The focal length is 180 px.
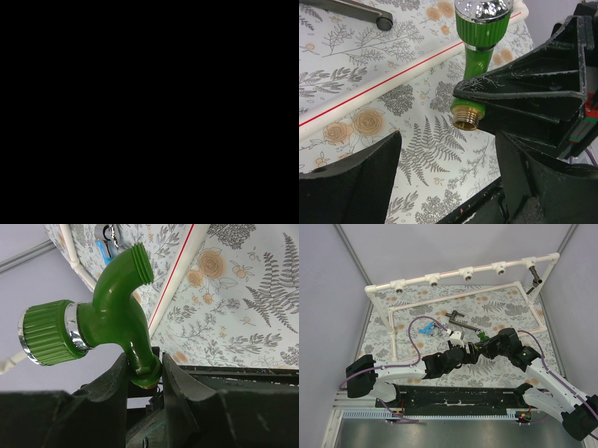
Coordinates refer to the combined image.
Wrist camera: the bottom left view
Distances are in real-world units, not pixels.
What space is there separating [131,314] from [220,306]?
21.1cm

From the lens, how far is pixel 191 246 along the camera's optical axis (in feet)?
0.73

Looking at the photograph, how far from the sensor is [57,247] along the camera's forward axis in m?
0.75

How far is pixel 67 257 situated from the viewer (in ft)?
2.45

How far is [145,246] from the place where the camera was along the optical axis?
0.32 meters

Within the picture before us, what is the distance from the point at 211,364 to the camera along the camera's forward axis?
397 mm

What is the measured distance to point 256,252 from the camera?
0.19 meters

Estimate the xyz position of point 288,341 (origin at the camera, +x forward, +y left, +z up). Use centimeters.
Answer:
(22.4, -17.3, -0.6)

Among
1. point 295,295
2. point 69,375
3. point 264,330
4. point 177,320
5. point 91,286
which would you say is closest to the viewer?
point 295,295

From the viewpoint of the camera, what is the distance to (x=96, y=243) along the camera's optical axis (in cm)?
40.1

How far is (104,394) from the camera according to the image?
7.3 cm

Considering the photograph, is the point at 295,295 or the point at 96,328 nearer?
the point at 96,328

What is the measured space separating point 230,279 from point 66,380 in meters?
0.75

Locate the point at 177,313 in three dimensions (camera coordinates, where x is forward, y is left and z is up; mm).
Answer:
(378, -59, 48)

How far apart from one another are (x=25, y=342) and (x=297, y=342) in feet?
0.89

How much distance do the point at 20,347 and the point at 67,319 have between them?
31.12 inches

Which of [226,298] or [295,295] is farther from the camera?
[226,298]
